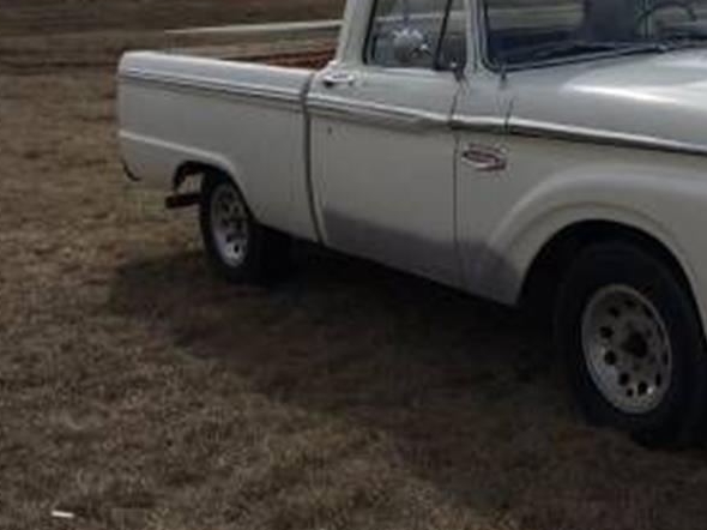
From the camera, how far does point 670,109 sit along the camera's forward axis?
446 centimetres

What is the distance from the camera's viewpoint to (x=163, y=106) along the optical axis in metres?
7.62

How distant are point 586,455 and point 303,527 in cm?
106

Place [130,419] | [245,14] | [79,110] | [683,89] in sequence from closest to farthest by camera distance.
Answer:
1. [683,89]
2. [130,419]
3. [79,110]
4. [245,14]

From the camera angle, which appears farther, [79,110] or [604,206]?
[79,110]

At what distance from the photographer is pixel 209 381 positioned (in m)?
5.87

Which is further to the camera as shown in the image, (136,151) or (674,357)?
(136,151)

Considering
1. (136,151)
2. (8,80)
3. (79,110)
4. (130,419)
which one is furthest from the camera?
(8,80)

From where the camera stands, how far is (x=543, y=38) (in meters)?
5.45

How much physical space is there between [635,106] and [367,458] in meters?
1.53

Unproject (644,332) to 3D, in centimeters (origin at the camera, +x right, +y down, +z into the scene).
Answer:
(100, 24, 482)

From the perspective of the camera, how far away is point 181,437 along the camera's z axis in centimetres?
521

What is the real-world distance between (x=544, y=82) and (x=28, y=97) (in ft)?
46.0

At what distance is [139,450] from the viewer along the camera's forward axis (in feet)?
16.7

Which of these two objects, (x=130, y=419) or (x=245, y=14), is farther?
(x=245, y=14)

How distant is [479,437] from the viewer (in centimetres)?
511

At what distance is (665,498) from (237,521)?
1.35 metres

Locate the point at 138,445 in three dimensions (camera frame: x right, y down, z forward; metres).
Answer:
(-0.76, 0.64, 5.14)

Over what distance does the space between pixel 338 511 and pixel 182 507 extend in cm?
50

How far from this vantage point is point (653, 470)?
15.3 ft

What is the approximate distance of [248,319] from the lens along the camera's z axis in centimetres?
674

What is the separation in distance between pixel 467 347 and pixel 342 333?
0.62 m

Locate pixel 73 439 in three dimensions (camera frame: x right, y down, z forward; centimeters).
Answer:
(-100, 62, 523)
